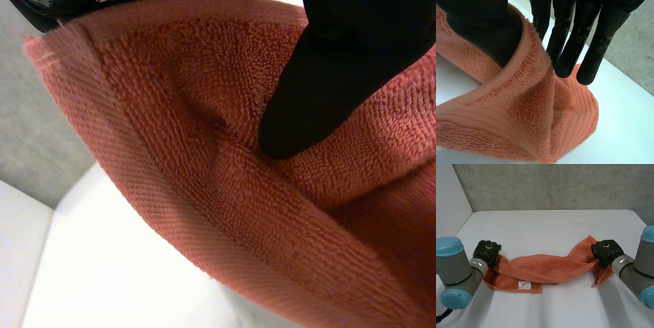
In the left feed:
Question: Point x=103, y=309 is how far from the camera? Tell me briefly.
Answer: It's 244 mm away.

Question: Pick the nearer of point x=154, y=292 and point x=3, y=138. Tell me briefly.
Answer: Point x=154, y=292 is the nearer one.

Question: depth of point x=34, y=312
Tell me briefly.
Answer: About 348 mm.

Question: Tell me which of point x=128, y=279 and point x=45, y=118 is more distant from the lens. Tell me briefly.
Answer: Point x=45, y=118.

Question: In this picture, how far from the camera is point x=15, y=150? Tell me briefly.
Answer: Looks like 570 mm.

